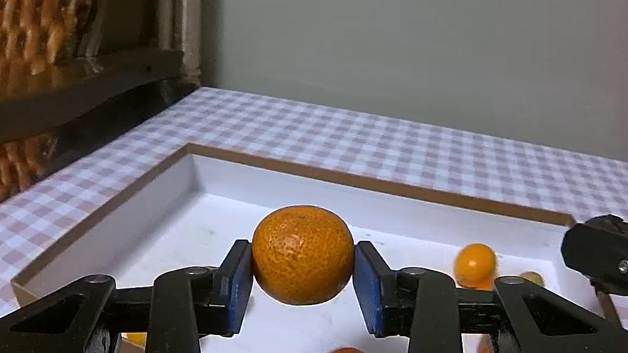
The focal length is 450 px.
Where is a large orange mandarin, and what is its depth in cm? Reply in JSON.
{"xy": [302, 254], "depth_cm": 13.8}
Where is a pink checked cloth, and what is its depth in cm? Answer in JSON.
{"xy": [364, 144], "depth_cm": 52.4}
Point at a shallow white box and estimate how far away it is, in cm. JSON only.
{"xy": [169, 195], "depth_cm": 34.7}
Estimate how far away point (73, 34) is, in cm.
54.8
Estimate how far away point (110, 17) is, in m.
0.568
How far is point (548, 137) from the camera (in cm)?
58.7
